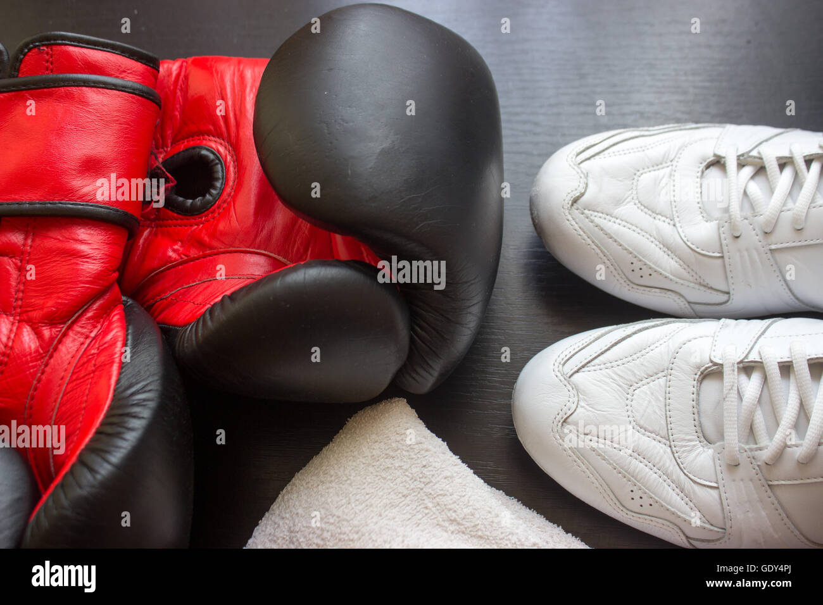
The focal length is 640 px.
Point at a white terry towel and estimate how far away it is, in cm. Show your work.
Pixel: (397, 495)
Edges: (288, 485), (584, 544)
Apparent span = √((584 − 288)² + (544 − 485)²) = 302 px
Real span ≈ 16.5 cm
Distance from the camera = focal length × real span / apparent span = 640 × 16.5 / 302 = 35.0 cm
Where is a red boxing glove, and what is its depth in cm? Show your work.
Pixel: (328, 186)
Edges: (216, 383), (440, 28)
Apparent span = √((440 − 216)² + (383 − 28)²) = 420 px
Real span ≈ 18.9 cm
Distance from the camera = focal length × real span / apparent span = 640 × 18.9 / 420 = 28.8 cm
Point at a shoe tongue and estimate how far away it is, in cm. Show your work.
Pixel: (765, 404)
Edges: (697, 412), (819, 385)
Apparent span = √((819 − 697)² + (412 − 385)²) = 125 px
Real span ≈ 6.5 cm
Distance from the camera = focal length × real span / apparent span = 640 × 6.5 / 125 = 33.3 cm
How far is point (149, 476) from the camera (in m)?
0.263
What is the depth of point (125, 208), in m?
0.296
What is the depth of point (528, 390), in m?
0.346
